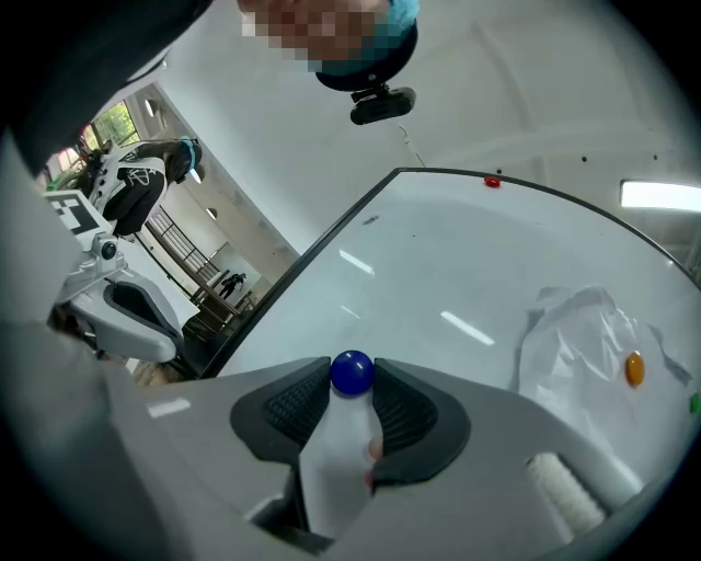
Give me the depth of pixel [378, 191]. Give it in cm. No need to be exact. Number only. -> 28
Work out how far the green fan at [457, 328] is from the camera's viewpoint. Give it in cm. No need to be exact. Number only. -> Can't see any green fan.
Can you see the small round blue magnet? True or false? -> True.
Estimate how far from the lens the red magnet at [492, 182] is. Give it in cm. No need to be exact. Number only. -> 21
